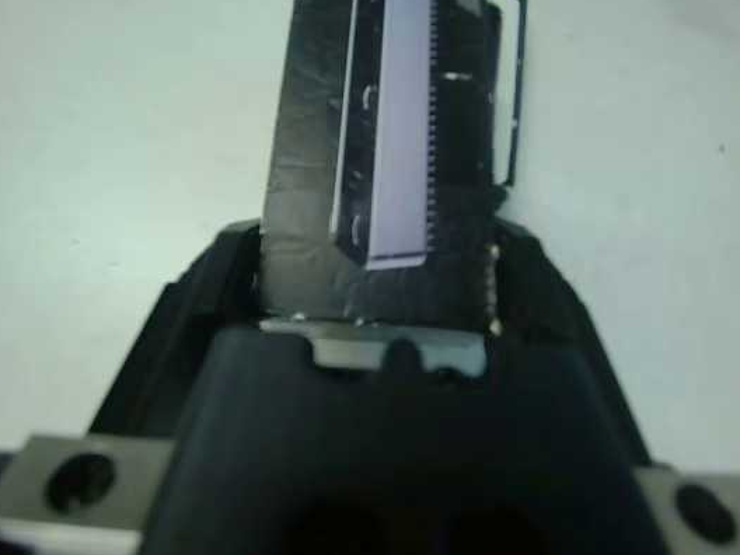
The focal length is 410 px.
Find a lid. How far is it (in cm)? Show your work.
Pixel: (380, 135)
Edges: (276, 127), (491, 142)
Size in pixels = sqrt((491 - 276)^2 + (142 - 127)^2) = 216 px
True size ≈ 5.5 cm
Distance from the camera = focal length * true size / size in pixels = 410 * 5.5 / 216 = 10.4 cm
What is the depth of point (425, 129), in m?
0.106
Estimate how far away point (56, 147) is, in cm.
15.5
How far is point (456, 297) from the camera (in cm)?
9.3
